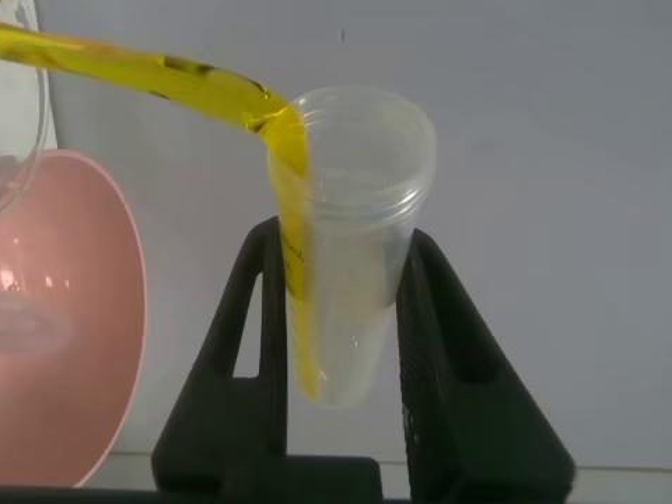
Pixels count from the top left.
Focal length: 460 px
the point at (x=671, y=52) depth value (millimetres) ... 289
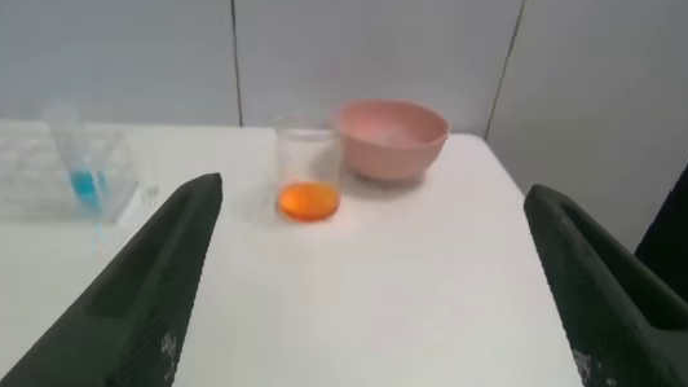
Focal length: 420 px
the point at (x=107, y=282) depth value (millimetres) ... 80
